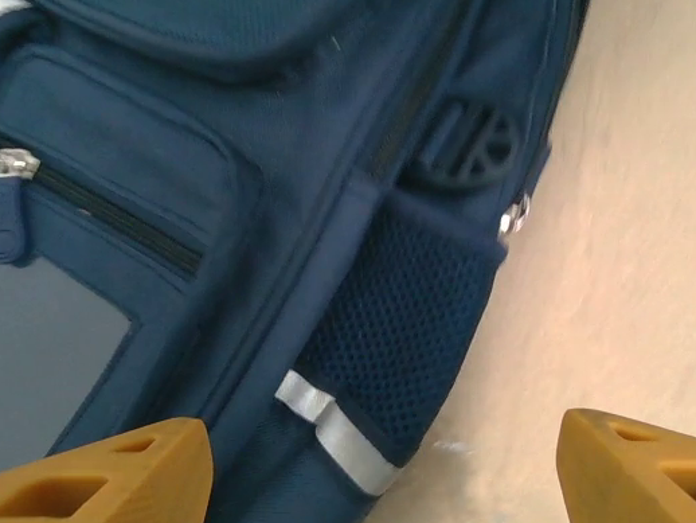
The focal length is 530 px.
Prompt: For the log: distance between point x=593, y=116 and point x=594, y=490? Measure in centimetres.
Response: 14.0 centimetres

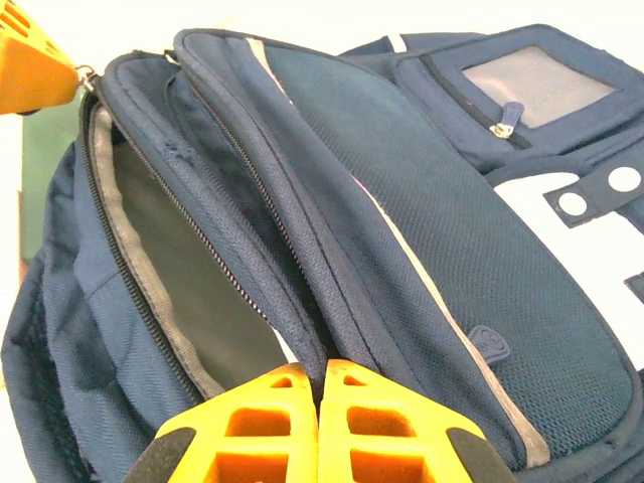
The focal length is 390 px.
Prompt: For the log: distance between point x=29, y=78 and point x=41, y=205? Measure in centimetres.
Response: 20.7 centimetres

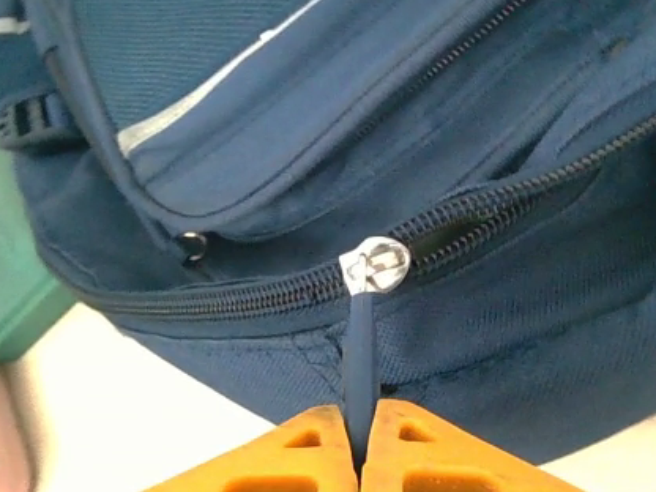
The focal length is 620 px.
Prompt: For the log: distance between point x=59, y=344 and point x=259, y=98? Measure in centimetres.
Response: 20.4 centimetres

